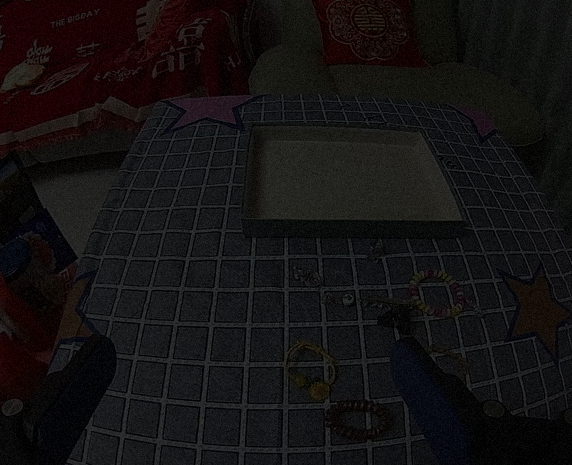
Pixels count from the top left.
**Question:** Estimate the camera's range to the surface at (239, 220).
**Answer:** Roughly 42.9 centimeters from the viewpoint.

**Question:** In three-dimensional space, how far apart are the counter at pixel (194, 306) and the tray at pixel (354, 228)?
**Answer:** Straight line: 20.9 centimeters.

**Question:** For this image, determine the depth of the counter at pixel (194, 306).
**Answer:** The depth is 34.8 centimeters.

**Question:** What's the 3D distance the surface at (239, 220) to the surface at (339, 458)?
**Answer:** Approximately 30.9 centimeters.

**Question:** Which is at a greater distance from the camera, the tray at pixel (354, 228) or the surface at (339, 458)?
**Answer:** The tray at pixel (354, 228), it's more distant.

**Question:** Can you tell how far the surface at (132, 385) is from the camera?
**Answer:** Close to 28.4 centimeters.

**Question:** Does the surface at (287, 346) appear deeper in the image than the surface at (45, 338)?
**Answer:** nope

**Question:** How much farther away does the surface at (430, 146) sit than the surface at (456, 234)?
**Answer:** Something like 9.2 centimeters.

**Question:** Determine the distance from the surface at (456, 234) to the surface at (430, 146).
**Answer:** Somewhere around 17.1 centimeters.

